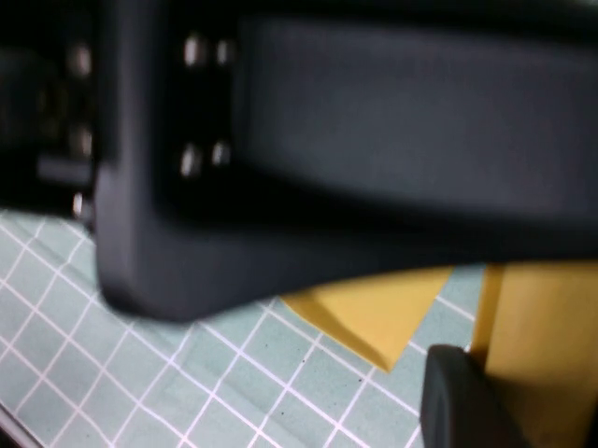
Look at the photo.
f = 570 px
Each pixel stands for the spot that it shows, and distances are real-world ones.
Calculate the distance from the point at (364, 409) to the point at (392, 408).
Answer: 0.8 in.
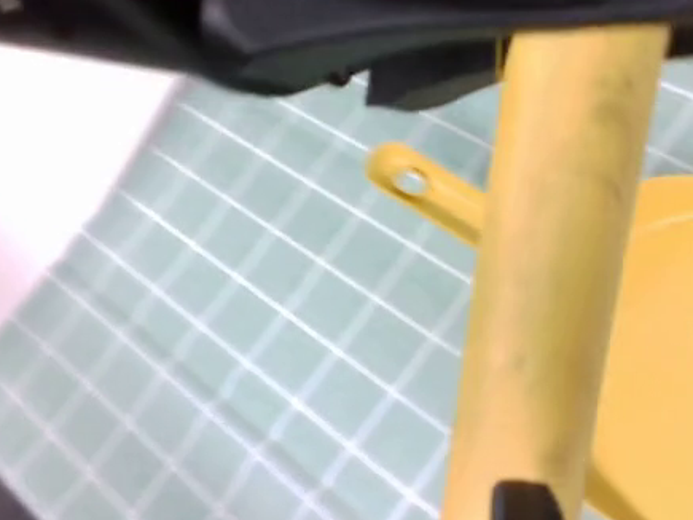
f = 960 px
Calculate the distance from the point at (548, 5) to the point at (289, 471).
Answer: 18.4 in.
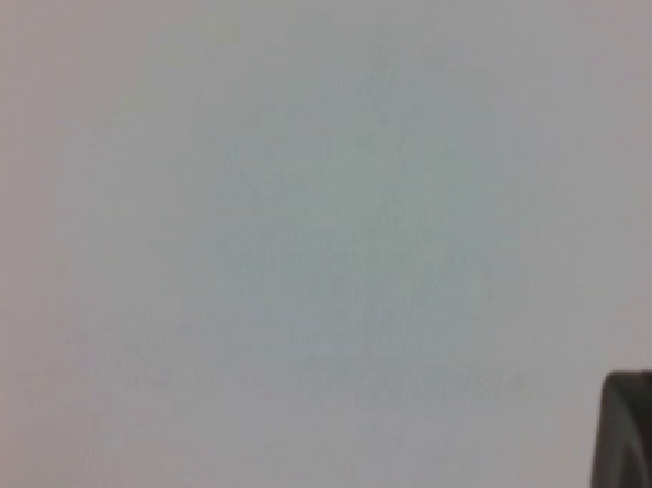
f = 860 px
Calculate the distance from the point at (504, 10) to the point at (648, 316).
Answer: 8.8 in.
